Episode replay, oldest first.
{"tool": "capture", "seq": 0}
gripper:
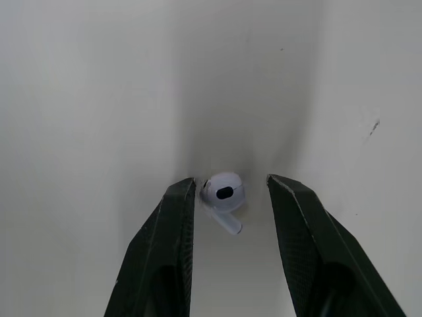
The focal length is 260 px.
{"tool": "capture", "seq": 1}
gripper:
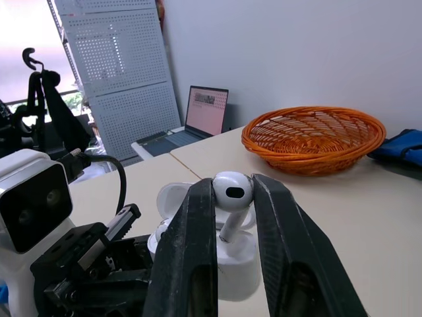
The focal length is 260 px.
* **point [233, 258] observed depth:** 11.1 cm.
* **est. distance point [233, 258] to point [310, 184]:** 42.3 cm.
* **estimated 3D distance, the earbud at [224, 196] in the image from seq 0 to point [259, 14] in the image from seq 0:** 6.2 cm.
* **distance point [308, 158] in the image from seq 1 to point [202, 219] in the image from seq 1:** 43.4 cm.
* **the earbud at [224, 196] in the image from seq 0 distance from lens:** 9.5 cm.
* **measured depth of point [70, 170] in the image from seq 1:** 17.4 cm.
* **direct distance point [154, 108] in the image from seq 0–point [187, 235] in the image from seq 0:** 4.4 cm.
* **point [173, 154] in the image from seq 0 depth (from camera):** 9.5 cm.
